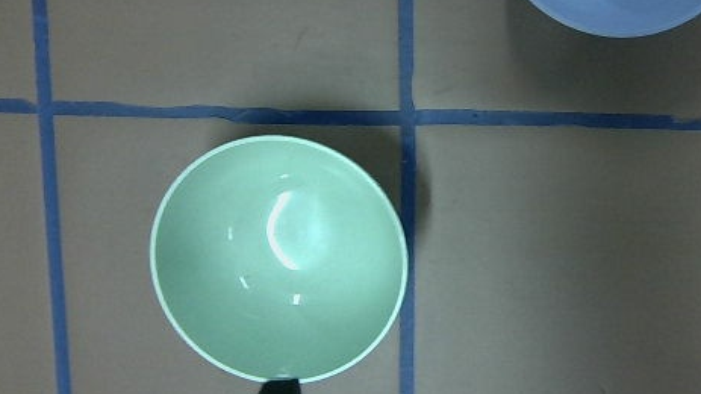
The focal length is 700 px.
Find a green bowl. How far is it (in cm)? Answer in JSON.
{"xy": [279, 258], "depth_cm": 47.6}
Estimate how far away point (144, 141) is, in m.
0.473
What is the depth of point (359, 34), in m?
0.462
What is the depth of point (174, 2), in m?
0.460
